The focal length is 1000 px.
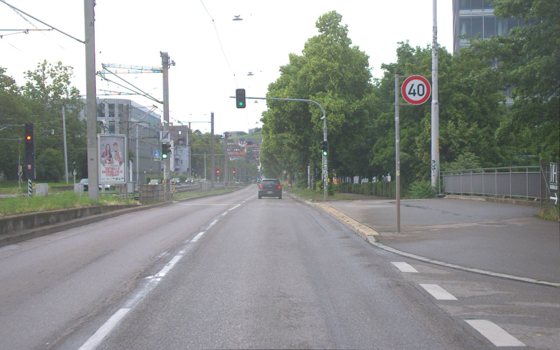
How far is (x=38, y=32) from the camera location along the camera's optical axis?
1291 inches

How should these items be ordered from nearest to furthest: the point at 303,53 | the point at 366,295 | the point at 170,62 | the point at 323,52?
1. the point at 366,295
2. the point at 170,62
3. the point at 323,52
4. the point at 303,53

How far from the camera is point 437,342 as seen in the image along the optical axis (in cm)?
871

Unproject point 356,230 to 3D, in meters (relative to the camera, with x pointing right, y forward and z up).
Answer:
(1.81, 23.23, -1.37)

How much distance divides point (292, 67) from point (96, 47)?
31693 millimetres

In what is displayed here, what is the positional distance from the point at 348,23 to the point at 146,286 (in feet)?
168

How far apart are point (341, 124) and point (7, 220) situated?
1538 inches

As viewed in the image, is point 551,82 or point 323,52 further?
point 323,52

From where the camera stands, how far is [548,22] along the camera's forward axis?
2525 centimetres

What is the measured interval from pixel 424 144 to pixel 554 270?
1580 inches

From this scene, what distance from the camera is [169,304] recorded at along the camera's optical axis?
418 inches

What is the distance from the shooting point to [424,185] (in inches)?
2085

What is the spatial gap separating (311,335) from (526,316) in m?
2.72

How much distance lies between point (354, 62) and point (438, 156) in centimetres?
1205

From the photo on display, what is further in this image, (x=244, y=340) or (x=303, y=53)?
(x=303, y=53)

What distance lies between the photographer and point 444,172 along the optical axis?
51.5 m

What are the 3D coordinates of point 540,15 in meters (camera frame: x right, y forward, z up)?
(6.64, 25.30, 3.93)

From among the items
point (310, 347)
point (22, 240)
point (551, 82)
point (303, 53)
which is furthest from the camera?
point (303, 53)

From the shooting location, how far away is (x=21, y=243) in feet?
61.1

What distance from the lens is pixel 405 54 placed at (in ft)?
195

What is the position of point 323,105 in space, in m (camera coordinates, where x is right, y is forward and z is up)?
(2.62, 58.15, 3.82)

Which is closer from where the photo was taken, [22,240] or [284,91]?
[22,240]

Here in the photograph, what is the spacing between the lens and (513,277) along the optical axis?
13725mm
